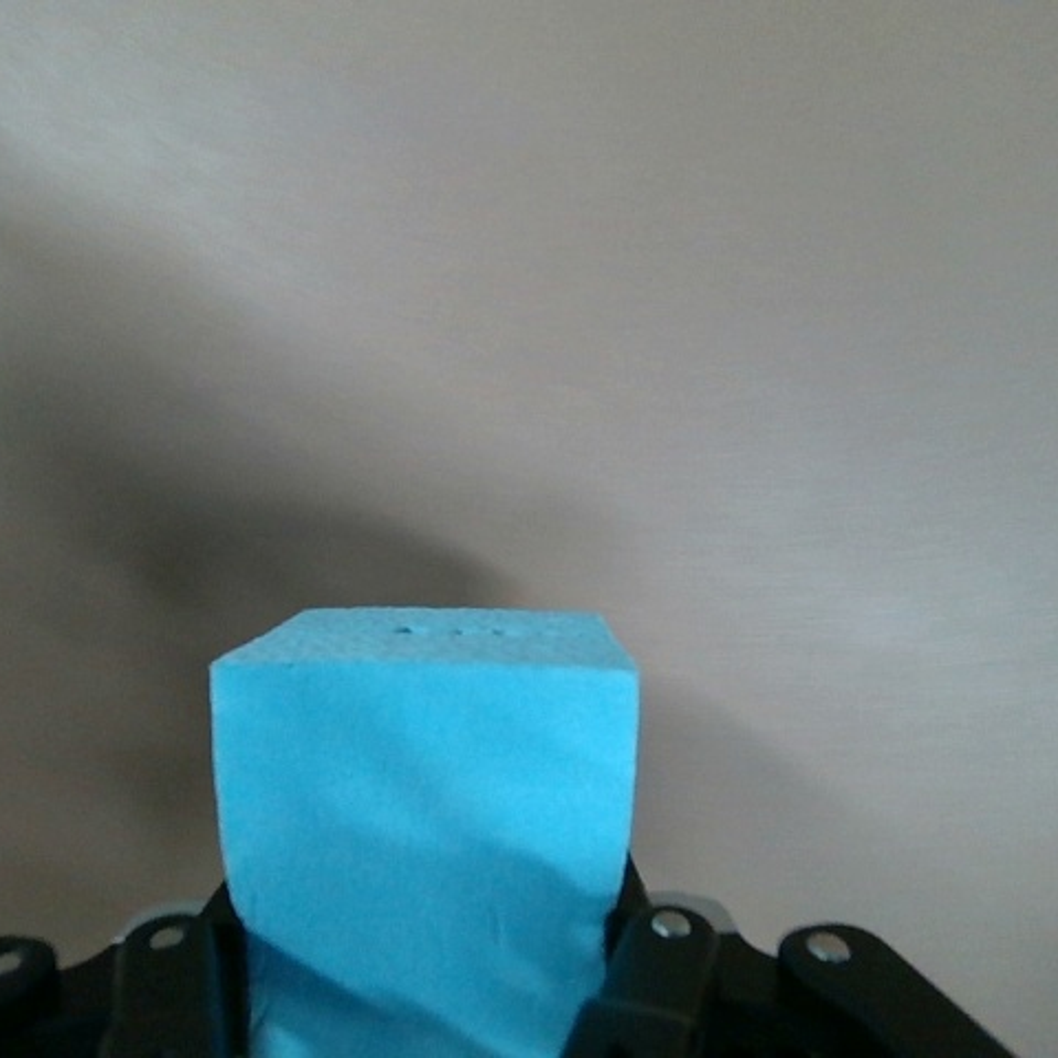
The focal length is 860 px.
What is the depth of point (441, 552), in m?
0.23
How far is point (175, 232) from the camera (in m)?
0.24
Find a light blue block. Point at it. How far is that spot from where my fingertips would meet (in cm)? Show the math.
Where the fingertips would meet: at (442, 843), depth ≈ 16.4 cm
Light blue block: at (428, 765), depth ≈ 11.5 cm
Ahead = object depth - fingertip depth = 11.5 - 16.4 = -4.9 cm
Right of the fingertips ≈ 0.1 cm
Down from the fingertips ≈ -2.8 cm
Straight-line distance = √(ahead² + right² + down²) = √((-4.9)² + 0.1² + (-2.8)²) = 5.6 cm
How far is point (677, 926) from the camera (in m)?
0.11
